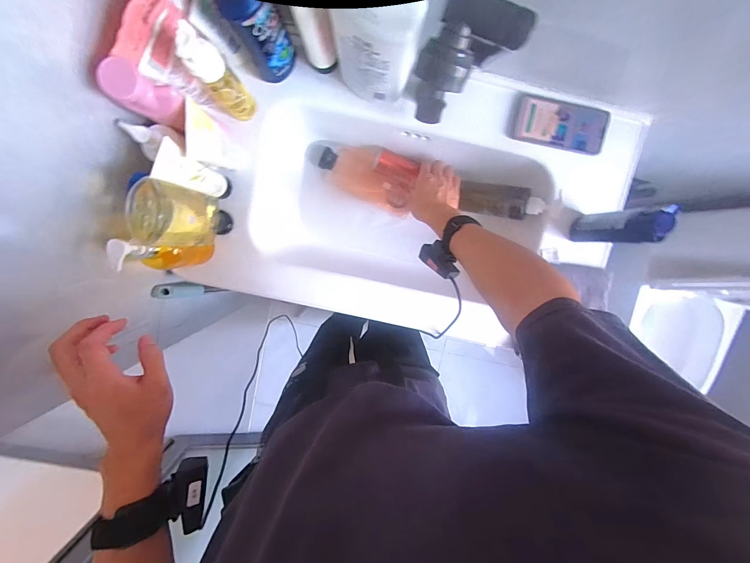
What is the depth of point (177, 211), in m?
0.45
